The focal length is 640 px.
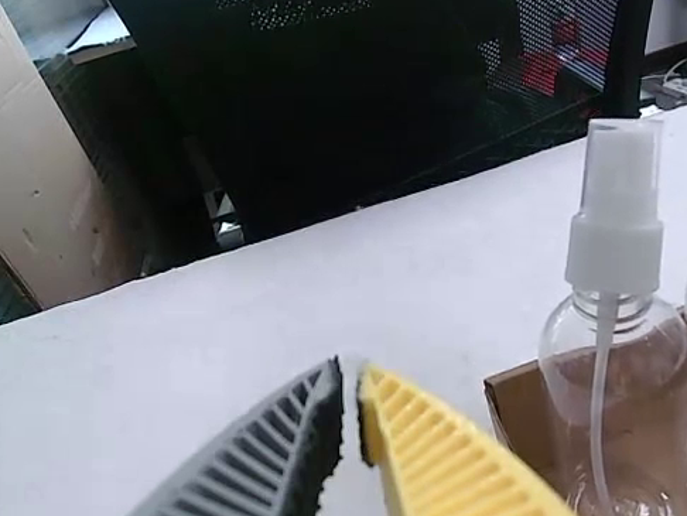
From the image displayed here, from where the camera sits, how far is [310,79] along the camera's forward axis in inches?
23.77

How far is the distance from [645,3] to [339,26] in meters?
0.292

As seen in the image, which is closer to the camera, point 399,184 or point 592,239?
point 592,239

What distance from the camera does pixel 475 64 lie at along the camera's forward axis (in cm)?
61.7

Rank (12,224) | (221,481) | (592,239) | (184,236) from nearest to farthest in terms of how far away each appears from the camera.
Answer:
1. (221,481)
2. (592,239)
3. (12,224)
4. (184,236)

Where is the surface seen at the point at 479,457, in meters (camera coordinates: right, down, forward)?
(0.022, 0.032, 0.103)

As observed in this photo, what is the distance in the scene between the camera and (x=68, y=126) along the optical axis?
1414mm

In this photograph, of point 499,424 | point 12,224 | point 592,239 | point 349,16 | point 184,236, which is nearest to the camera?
point 592,239

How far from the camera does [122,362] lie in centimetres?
40.6

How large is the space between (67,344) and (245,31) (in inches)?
11.73

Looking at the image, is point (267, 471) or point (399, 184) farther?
point (399, 184)

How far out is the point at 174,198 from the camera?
5.905 feet

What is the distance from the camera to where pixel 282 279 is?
42.9cm

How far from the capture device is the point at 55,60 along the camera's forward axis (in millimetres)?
1467

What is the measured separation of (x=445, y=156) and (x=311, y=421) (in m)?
0.598

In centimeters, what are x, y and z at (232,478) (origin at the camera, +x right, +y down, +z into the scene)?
(-1.7, 3.4, 9.9)

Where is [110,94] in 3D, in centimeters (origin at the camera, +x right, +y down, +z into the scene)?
(-56.6, -40.1, 160.8)

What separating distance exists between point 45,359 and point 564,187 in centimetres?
36.2

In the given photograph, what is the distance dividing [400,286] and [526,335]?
3.52 inches

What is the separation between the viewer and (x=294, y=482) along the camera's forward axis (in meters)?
0.099

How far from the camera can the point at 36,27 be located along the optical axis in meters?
1.550

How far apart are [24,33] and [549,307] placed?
4.958ft

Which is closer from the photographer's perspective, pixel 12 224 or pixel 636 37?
pixel 636 37
